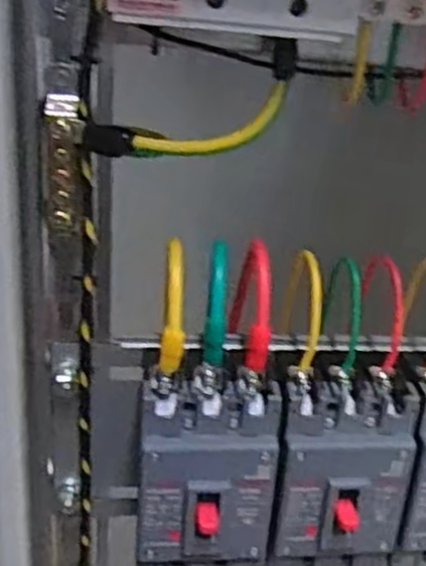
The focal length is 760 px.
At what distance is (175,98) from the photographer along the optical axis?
28.34 inches

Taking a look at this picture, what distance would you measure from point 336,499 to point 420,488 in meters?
0.052

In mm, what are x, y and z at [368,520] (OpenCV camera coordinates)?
(91, 140, 443)

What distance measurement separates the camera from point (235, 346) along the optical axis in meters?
0.461

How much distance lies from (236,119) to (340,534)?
443 mm

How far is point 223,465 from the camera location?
0.414 meters

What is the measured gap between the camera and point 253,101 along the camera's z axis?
75.1 cm

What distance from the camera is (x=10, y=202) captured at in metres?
0.208

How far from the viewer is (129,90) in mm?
696

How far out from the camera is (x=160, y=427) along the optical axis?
0.417 metres

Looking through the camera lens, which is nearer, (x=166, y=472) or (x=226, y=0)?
(x=226, y=0)

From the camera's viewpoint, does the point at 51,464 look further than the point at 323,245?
No

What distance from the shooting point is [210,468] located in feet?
1.358

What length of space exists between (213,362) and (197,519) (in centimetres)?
8.6

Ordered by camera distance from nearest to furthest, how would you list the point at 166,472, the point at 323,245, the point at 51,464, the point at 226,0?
the point at 226,0, the point at 166,472, the point at 51,464, the point at 323,245

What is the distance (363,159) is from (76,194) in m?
0.362

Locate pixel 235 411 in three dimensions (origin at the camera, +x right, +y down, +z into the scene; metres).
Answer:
(0.013, 0.072, 0.423)

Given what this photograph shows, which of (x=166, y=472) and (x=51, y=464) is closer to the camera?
(x=166, y=472)

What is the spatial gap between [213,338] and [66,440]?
13.8 cm

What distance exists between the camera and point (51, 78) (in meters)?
0.391

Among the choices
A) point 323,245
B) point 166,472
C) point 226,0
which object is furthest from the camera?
point 323,245

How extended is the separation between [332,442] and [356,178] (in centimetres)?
33.9

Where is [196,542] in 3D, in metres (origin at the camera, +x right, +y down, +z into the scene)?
(-0.009, 0.147, 0.431)
